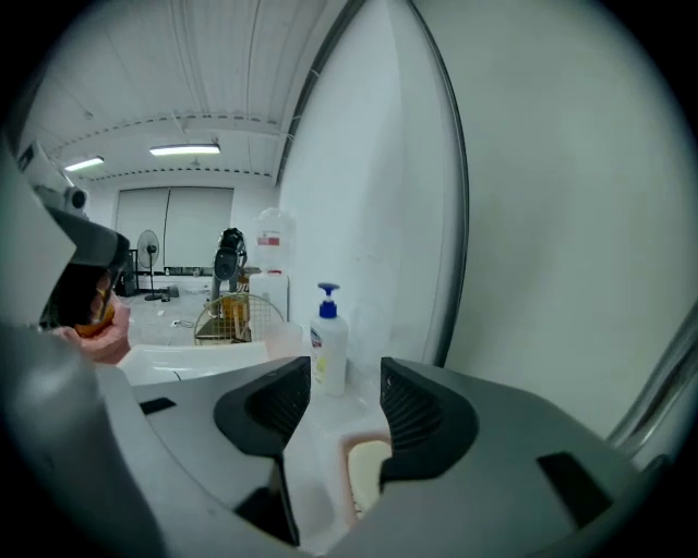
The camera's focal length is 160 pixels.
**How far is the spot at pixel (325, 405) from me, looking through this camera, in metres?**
~0.250m.

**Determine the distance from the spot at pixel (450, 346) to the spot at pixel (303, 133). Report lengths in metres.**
~1.770m.

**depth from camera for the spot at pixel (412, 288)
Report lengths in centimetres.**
~27.2cm.

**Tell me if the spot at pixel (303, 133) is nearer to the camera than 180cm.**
Yes.

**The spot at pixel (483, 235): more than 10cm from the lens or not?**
Yes.

